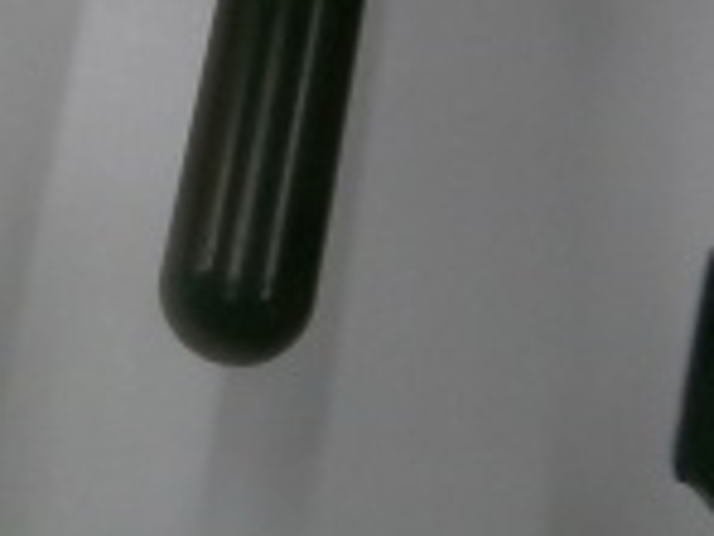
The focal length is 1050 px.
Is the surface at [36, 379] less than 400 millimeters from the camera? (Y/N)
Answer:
Y
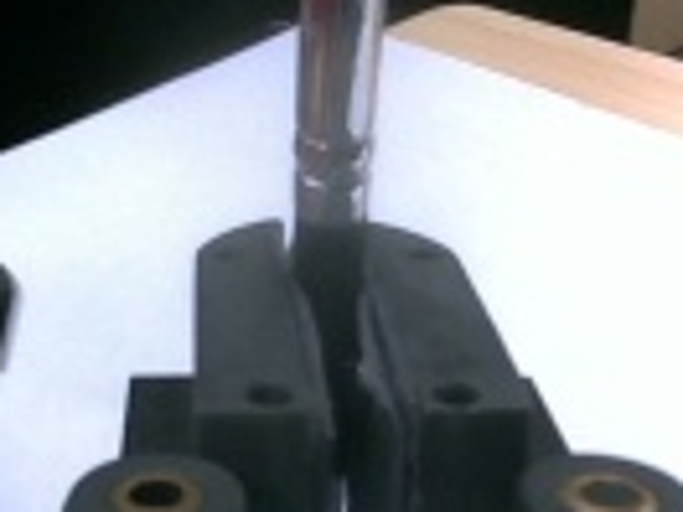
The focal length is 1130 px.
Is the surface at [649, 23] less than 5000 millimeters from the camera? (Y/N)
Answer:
Y
